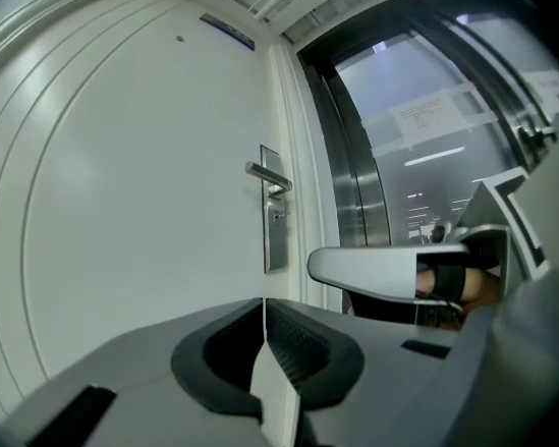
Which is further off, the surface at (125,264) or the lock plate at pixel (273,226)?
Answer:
the lock plate at pixel (273,226)
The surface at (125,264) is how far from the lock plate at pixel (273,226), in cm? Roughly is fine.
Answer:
around 29 cm
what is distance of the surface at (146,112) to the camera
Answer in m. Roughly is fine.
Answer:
around 0.18 m
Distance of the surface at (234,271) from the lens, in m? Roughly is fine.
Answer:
around 0.27 m
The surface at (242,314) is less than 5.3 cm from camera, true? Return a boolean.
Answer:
false
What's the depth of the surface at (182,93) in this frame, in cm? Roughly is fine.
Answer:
around 23 cm
